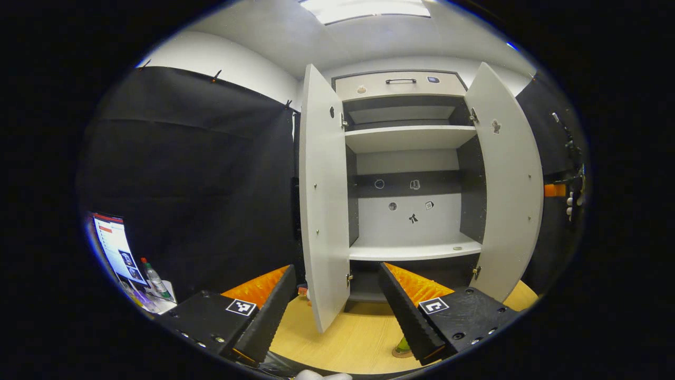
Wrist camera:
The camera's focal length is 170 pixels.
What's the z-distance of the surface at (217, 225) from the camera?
~68.0 centimetres

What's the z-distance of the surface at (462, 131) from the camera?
~42.8 centimetres

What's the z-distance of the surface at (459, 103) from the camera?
~44.0 centimetres

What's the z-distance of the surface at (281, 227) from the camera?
~105.3 centimetres

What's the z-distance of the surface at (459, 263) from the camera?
~54.7 centimetres

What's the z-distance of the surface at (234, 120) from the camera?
~73.2 centimetres

